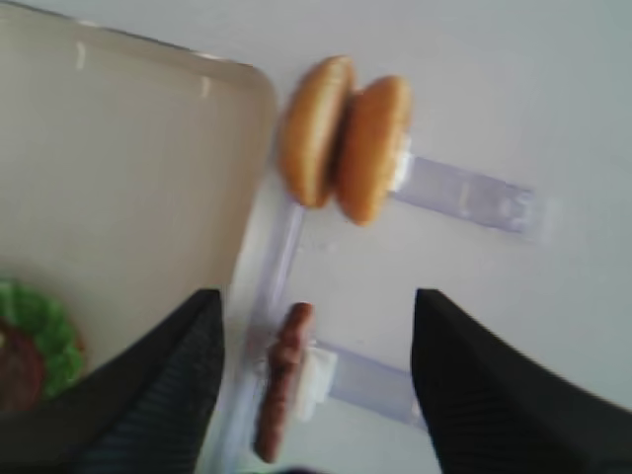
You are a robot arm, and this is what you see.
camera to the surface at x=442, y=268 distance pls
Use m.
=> 0.341
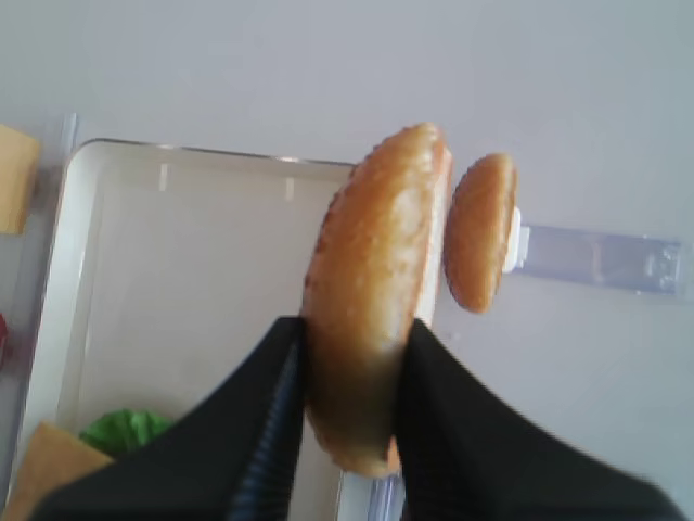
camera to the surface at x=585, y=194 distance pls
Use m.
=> 0.342
